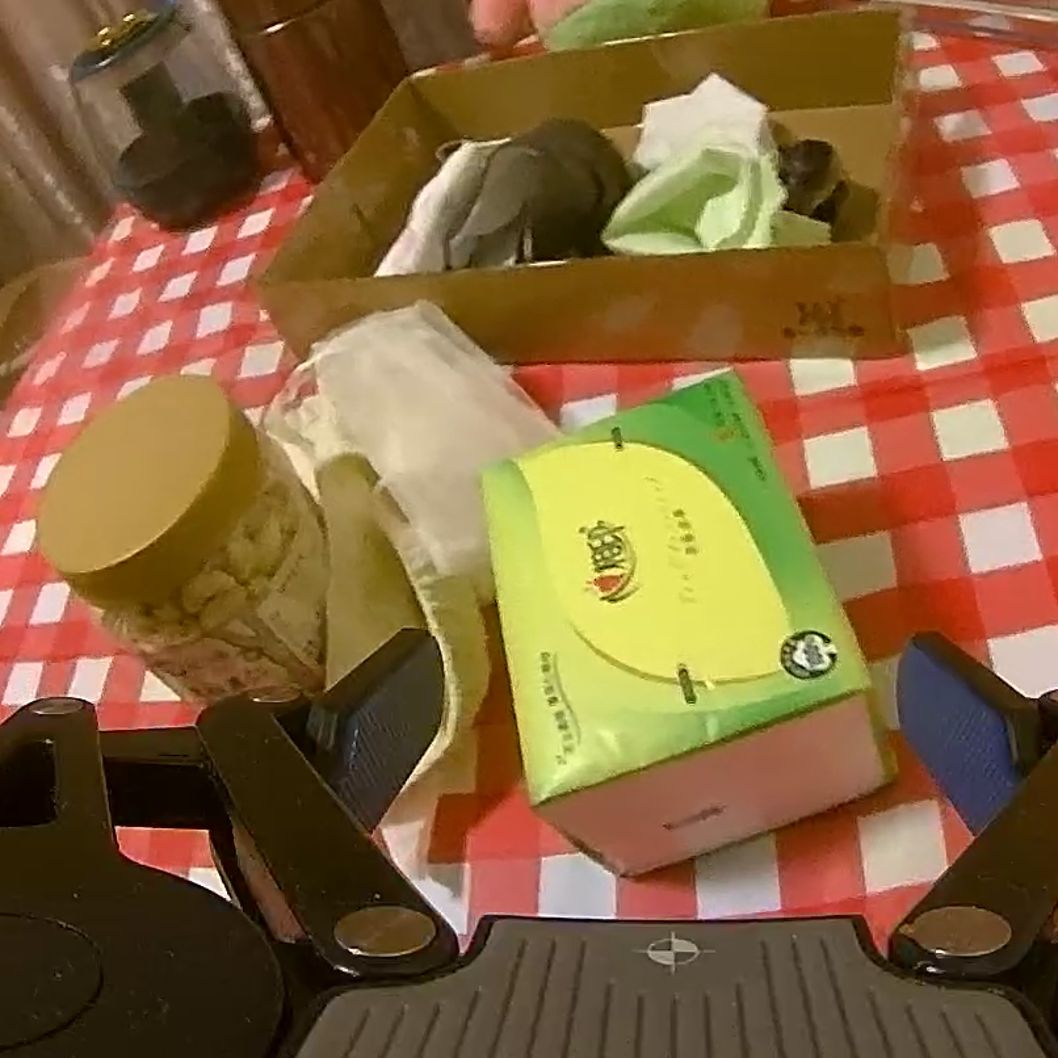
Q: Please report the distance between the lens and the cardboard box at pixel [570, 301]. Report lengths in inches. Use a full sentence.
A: The camera sees the cardboard box at pixel [570, 301] at a depth of 17.3 inches.
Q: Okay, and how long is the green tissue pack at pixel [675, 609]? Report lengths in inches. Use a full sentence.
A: Tip to tip, the green tissue pack at pixel [675, 609] measures about 5.6 inches.
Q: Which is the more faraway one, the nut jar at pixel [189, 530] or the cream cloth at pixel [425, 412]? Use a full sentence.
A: Comparing how far the nut jar at pixel [189, 530] and the cream cloth at pixel [425, 412] are from the camera, the farther is the cream cloth.
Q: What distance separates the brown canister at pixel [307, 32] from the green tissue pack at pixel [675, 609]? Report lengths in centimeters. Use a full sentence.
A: The direct distance between the brown canister at pixel [307, 32] and the green tissue pack at pixel [675, 609] works out to 52.2 centimeters.
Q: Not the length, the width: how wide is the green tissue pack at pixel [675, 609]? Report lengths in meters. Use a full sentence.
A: The true width of the green tissue pack at pixel [675, 609] is 0.094 meters.
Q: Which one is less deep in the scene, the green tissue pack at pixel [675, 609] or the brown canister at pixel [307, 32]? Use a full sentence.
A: Between the green tissue pack at pixel [675, 609] and the brown canister at pixel [307, 32], the one more in the foreground is the green tissue pack.
